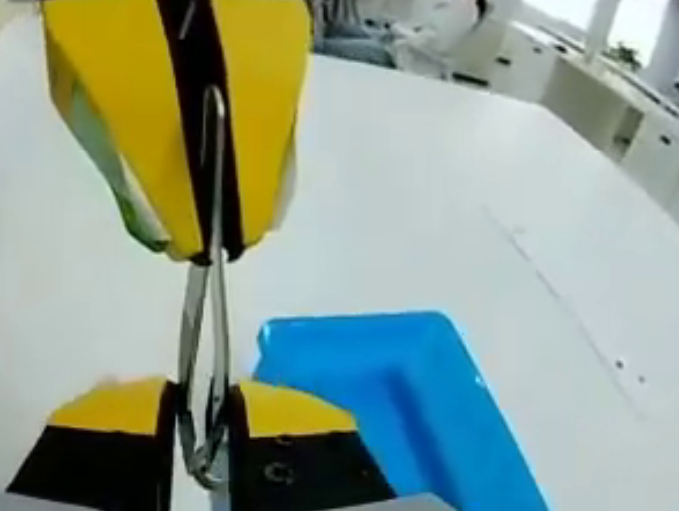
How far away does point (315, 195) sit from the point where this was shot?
Maybe 46cm.
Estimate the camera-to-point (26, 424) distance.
Close to 20cm.
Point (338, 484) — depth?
Approximately 8cm.
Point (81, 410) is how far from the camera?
That's 8cm.
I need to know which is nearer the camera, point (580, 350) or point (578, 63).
Point (580, 350) is closest.
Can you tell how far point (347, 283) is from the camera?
It's about 38cm away.
